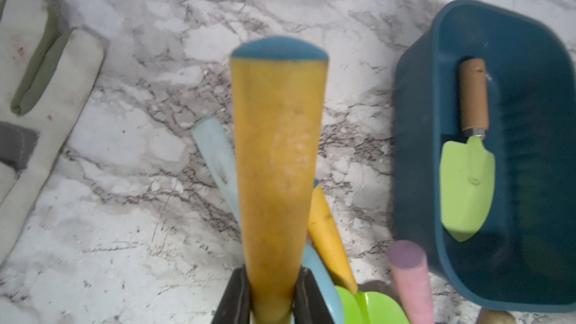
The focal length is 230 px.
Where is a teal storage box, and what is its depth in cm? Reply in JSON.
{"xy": [524, 265], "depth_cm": 22.9}
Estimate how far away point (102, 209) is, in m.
0.191
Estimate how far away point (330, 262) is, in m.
0.196
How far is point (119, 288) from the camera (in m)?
0.185
